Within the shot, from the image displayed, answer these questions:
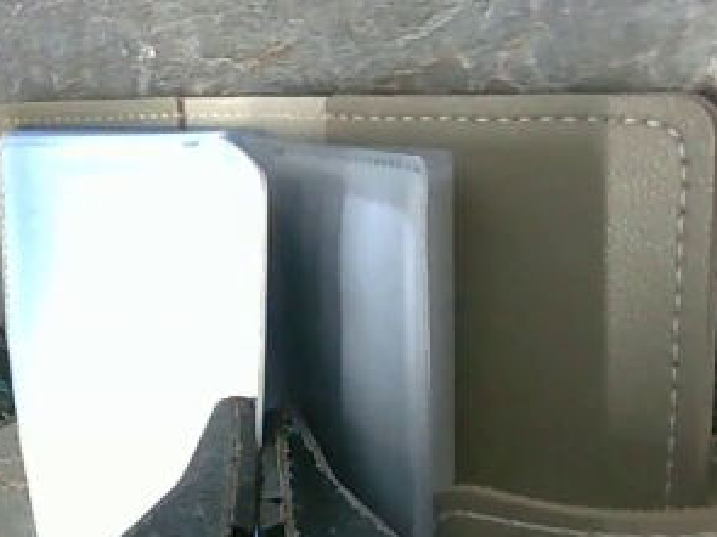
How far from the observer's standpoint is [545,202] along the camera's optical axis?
0.12 m

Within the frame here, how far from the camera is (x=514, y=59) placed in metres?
0.13

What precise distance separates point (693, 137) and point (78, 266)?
0.12 meters

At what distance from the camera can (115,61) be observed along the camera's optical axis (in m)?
0.19

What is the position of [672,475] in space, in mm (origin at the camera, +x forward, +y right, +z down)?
(118, 38, 25)

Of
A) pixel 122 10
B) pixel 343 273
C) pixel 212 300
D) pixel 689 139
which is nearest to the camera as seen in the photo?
pixel 689 139

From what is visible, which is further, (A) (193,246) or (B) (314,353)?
(A) (193,246)

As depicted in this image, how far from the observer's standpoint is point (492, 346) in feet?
0.43

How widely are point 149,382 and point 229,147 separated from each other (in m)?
0.05

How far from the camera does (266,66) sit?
0.16 meters

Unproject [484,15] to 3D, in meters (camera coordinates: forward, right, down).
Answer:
(0.136, 0.017, -0.035)

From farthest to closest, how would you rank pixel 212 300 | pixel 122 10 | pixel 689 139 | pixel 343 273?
1. pixel 122 10
2. pixel 212 300
3. pixel 343 273
4. pixel 689 139

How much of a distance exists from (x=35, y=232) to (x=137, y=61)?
40mm

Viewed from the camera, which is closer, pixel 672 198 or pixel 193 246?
pixel 672 198

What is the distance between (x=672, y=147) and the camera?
0.12 m

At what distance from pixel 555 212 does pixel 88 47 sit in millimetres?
114

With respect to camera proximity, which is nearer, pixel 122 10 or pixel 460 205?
pixel 460 205

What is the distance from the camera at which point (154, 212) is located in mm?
172

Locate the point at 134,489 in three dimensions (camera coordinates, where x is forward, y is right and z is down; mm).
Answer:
(189, -46, 45)

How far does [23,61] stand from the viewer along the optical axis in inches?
8.28

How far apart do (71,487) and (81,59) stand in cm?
9.1

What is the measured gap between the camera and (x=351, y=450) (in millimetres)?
136

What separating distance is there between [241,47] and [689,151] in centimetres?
8.3
